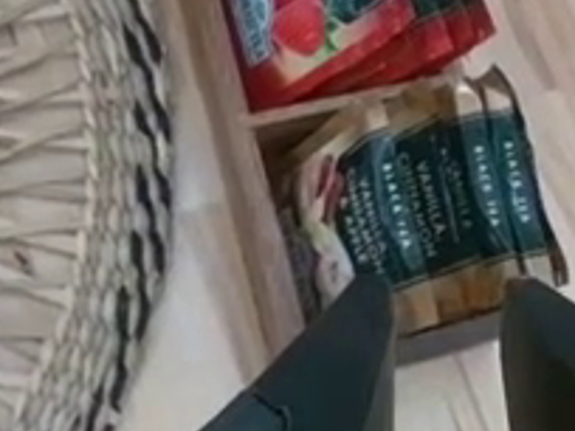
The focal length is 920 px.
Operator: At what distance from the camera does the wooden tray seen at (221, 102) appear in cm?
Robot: about 29.3 cm
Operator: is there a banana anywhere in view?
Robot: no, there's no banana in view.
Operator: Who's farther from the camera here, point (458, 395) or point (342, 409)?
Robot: point (458, 395)
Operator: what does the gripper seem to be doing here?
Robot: handling tea bags in a wooden box
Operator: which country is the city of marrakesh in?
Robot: morocco
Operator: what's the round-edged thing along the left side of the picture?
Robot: a woven placemat or basket
